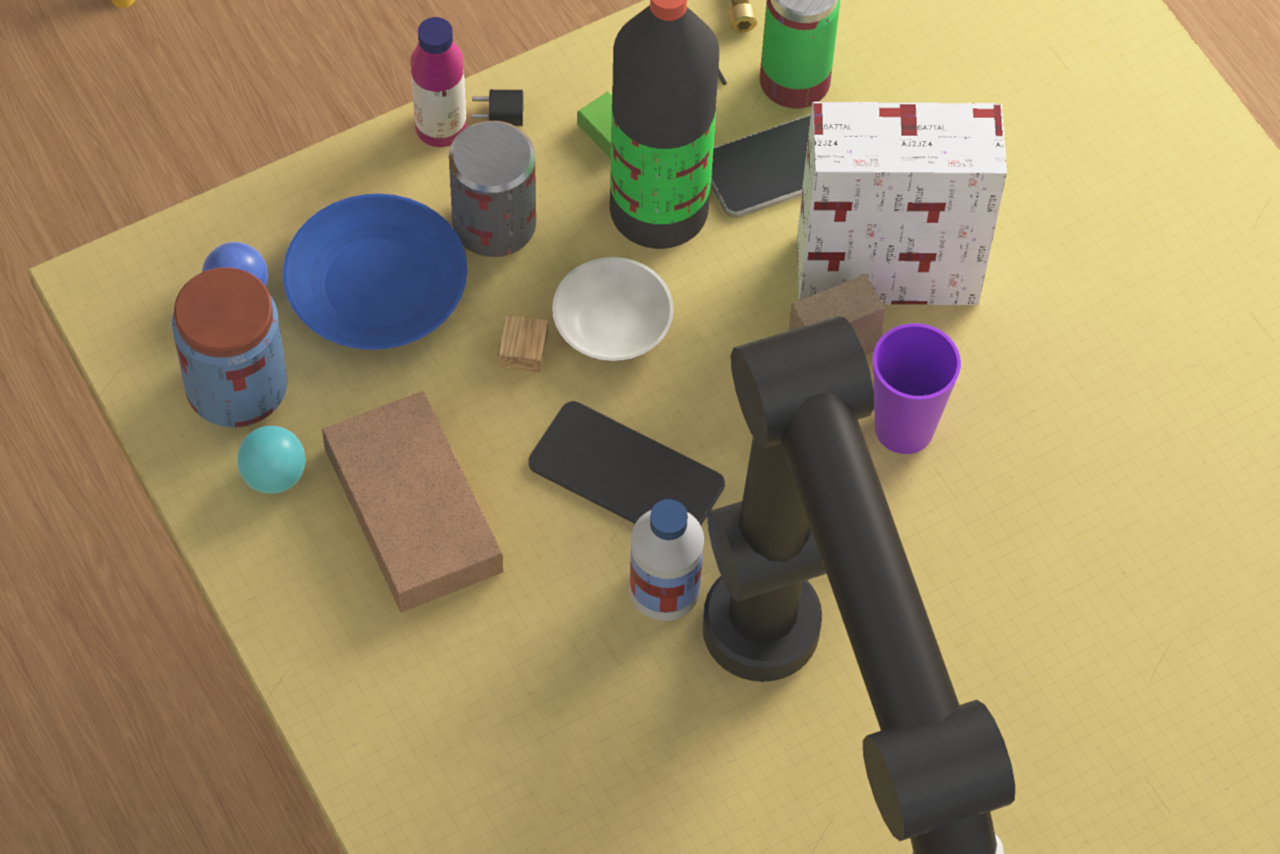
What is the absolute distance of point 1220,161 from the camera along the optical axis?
2.890 m

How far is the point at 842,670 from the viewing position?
263.5cm

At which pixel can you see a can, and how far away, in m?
[493,188], 2.730 m

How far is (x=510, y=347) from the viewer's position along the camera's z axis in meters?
2.754

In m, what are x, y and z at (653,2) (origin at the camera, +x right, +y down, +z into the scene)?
(0.011, -0.340, 2.579)

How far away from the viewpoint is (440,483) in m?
2.672

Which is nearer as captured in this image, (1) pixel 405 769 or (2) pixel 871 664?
(2) pixel 871 664

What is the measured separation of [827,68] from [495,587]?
22.54 inches

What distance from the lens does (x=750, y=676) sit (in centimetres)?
261.8

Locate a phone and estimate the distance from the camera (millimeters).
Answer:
(621, 466), 2715 millimeters

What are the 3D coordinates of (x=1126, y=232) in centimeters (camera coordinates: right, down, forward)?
(43.0, -17.2, 285.0)

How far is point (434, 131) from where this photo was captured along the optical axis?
9.379 feet

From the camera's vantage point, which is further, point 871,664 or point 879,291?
point 879,291

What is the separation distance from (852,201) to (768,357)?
0.463 meters

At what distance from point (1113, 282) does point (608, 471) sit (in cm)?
48.4

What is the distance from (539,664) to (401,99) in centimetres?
125.4

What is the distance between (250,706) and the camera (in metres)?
3.350

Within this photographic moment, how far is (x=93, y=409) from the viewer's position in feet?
11.550

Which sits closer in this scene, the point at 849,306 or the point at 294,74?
the point at 849,306
